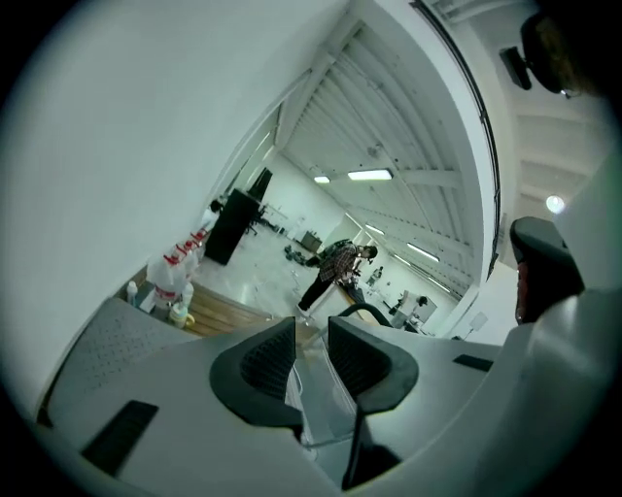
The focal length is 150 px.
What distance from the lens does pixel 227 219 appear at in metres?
1.768

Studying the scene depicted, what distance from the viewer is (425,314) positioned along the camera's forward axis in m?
4.350

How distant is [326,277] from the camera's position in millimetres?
2123

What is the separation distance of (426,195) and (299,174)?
152.87 inches

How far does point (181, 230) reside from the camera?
1102 mm

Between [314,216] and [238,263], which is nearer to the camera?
[238,263]

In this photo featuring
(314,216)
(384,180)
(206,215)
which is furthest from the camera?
(314,216)

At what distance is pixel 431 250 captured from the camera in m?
3.853

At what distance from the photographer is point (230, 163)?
1.321 metres

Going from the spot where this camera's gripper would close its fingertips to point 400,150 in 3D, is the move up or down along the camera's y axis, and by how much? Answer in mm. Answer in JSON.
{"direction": "up", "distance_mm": 1443}

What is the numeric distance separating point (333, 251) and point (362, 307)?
1545 millimetres

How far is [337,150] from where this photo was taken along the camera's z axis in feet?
9.520

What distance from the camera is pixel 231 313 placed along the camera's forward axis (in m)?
1.274

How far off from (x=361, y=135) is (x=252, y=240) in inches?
126.90

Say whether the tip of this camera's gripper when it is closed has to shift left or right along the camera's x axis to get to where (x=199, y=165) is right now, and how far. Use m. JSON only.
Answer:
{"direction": "left", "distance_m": 0.783}

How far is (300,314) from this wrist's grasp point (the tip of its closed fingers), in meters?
2.320

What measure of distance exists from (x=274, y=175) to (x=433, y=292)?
7.905 m

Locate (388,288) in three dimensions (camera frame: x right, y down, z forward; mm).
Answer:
(3093, 1624, 5233)

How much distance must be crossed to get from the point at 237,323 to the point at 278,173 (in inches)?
188.41

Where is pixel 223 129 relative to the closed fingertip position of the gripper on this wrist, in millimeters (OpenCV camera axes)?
(-602, -871, 656)

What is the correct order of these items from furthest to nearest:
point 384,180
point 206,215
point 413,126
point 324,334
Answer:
point 384,180 → point 206,215 → point 413,126 → point 324,334

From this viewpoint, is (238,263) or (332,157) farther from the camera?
(332,157)

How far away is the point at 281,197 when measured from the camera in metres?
4.840

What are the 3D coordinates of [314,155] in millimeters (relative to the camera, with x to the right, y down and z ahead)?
(157, -2717, 3934)

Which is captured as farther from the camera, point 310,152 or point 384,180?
point 310,152

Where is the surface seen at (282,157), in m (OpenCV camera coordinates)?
(-0.921, -3.101, 4.569)

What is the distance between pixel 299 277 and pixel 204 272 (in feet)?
7.367
